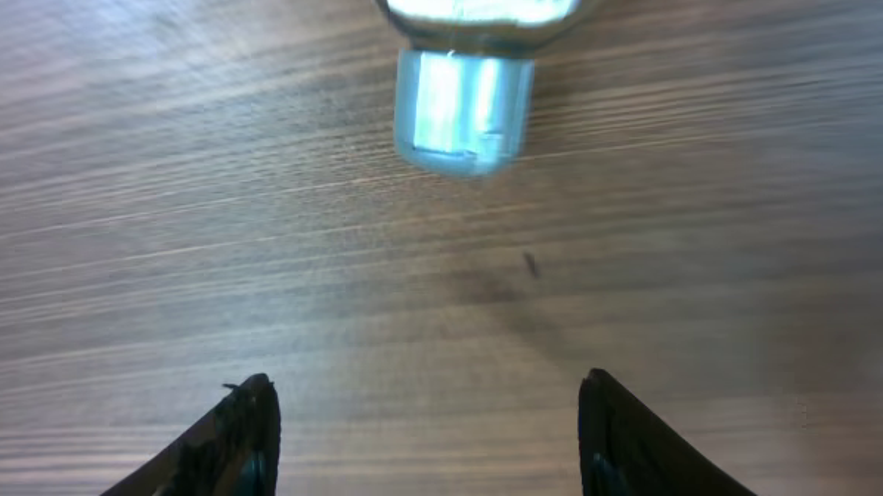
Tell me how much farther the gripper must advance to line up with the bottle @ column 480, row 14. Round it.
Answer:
3 cm.
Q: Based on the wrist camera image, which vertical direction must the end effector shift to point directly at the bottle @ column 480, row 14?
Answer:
Up.
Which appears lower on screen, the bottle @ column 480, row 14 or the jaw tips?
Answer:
The jaw tips.
